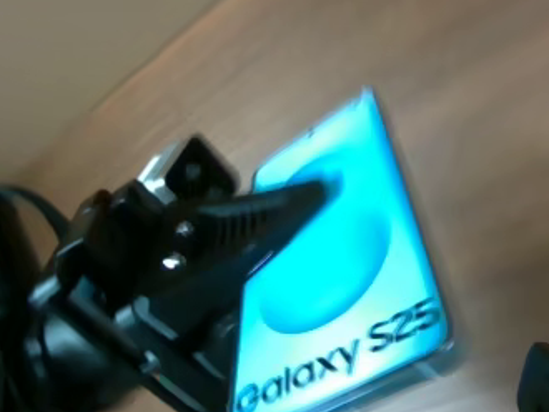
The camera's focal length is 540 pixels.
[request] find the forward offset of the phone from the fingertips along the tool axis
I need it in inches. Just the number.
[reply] 1.7
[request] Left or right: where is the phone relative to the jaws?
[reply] right
